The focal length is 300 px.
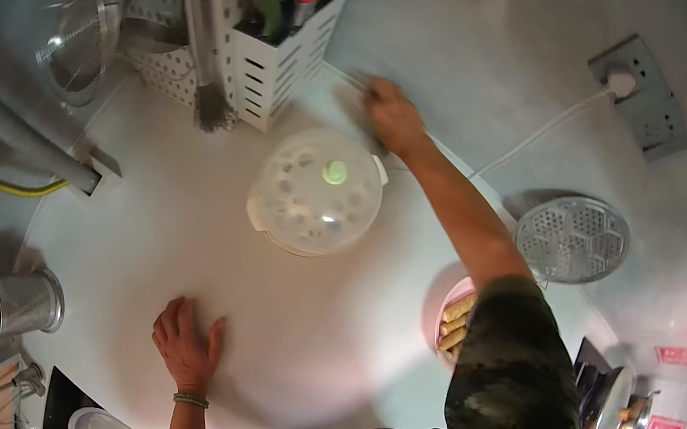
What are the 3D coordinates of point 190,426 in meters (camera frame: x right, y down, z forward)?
(-0.205, 0.273, 0.275)

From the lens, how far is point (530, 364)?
0.558ft

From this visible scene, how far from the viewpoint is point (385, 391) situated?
45.6 cm

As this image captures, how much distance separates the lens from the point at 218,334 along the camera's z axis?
38.5cm

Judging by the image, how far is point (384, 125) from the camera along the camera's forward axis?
1.304 feet

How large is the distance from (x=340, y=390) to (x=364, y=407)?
5.9cm

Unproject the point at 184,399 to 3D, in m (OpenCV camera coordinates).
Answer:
(-0.226, 0.253, 0.310)

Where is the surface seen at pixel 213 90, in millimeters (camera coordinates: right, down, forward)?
(-161, -161, 325)

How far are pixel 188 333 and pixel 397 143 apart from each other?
39.6 centimetres

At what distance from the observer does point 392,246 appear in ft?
1.66

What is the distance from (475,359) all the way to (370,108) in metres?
0.35

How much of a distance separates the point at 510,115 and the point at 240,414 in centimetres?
63.3

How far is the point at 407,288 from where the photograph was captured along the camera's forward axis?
0.50 m

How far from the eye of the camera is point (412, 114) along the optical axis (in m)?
0.40

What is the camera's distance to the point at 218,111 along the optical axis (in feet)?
1.19

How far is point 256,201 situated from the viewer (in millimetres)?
328

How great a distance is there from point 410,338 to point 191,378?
0.37 metres
